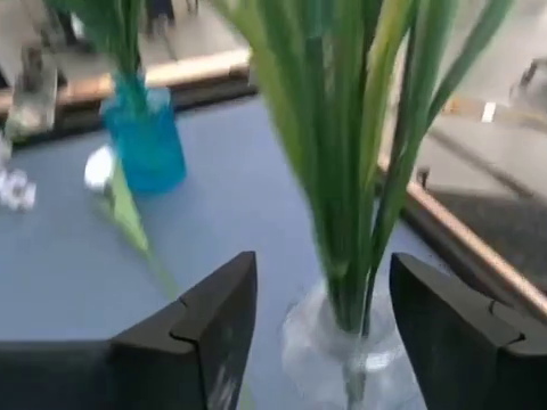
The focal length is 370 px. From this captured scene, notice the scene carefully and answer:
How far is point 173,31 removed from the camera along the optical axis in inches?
120.87

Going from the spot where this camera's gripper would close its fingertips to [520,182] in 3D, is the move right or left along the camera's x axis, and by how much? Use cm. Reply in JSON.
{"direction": "right", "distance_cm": 125.3}

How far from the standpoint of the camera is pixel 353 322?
0.118 m

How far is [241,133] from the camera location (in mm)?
445

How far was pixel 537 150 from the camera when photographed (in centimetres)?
200.5

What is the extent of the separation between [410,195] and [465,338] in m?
0.288

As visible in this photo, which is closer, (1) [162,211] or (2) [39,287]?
(2) [39,287]

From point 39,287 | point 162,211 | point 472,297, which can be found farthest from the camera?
point 162,211

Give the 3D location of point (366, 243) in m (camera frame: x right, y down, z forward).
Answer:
(0.026, 0.011, 0.101)

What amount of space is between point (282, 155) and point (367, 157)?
0.322 meters

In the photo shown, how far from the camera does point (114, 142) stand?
0.352 meters

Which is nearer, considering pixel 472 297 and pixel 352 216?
pixel 472 297

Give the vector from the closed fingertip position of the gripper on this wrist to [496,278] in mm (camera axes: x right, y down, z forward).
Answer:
(155, 37, 163)

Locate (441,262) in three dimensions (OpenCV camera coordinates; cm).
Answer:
(13.9, 4.7, 29.5)

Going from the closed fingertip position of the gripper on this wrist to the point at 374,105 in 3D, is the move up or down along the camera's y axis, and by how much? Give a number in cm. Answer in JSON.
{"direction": "up", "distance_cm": 4.2}

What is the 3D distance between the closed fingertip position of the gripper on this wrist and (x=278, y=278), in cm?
18.4

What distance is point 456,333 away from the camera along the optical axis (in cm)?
6.9

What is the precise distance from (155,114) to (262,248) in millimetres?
153

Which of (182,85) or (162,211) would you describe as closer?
(162,211)

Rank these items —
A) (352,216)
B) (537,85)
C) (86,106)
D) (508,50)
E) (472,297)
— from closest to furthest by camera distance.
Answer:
(472,297) → (352,216) → (86,106) → (537,85) → (508,50)

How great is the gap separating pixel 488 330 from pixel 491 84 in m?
3.112

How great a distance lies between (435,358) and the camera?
0.077 m

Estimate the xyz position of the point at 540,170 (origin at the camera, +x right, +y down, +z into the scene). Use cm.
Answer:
(142.7, -18.6, 187.9)

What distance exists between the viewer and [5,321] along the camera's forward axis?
268 millimetres

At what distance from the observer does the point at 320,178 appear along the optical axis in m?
0.092

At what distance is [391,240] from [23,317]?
0.290m

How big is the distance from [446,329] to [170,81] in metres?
0.536
